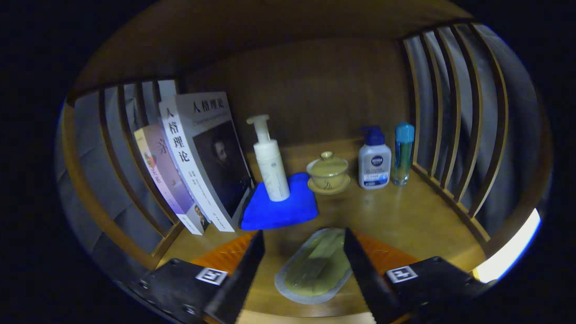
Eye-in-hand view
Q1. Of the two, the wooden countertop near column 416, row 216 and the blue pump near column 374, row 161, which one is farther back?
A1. the blue pump

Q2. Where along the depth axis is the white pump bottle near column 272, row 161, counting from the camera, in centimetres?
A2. 28.7 cm

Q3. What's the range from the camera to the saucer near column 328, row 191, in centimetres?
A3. 31.1 cm

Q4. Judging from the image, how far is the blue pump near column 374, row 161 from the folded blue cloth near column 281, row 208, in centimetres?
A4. 19.1 cm

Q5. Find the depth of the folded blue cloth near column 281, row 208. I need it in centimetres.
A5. 28.4 cm

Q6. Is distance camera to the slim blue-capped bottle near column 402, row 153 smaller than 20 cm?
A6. no

